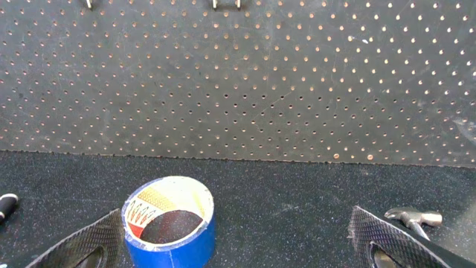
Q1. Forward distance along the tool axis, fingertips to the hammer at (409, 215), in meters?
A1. ~0.127 m.

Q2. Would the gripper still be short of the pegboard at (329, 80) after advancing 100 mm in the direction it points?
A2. Yes.

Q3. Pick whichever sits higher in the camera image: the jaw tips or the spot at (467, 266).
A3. The jaw tips.

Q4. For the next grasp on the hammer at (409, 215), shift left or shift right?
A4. Right.

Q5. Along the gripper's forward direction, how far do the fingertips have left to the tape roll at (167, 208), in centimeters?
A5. ~14.0 cm.

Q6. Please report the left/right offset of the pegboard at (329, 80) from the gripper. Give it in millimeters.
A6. Right 117 mm.

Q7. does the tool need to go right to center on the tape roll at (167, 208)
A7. No.

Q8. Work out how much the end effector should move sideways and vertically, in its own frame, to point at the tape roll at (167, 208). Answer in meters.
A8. Left 0.085 m / down 0.140 m.

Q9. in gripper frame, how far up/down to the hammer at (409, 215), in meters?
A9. Down 0.133 m.

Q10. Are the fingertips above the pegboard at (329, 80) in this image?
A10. No.

